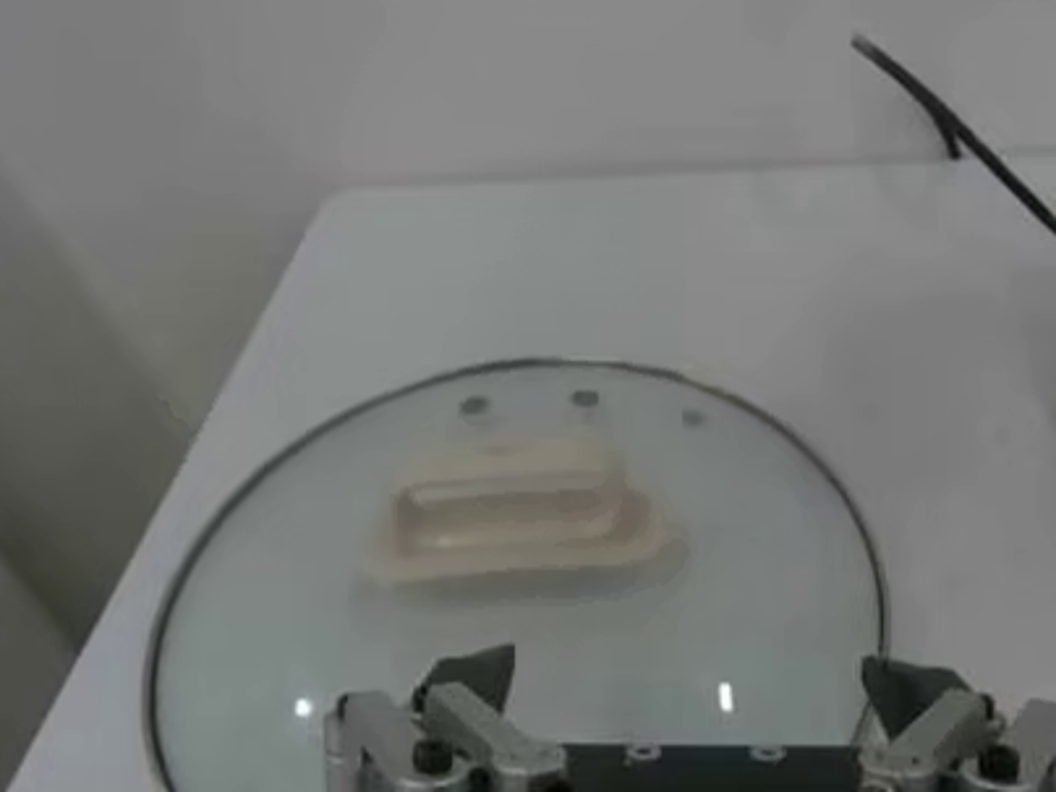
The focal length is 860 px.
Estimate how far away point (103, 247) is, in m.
0.627
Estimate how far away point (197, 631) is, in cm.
33.1
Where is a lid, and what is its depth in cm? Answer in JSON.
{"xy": [578, 513], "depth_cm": 31.8}
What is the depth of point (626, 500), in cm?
32.1
